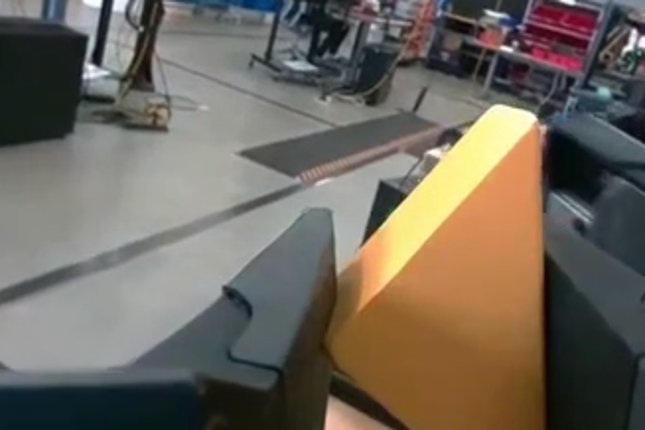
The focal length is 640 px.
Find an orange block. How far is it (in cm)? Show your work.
Pixel: (438, 344)
Opposite edges: (339, 295), (540, 293)
Size in the image = √((540 - 339)² + (295 - 293)²) = 201 px
Physical size ≈ 2.7 cm
Depth = focal length × physical size / size in the image = 640 × 2.7 / 201 = 8.6 cm
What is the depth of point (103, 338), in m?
1.906
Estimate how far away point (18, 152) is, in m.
3.004
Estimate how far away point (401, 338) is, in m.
0.083
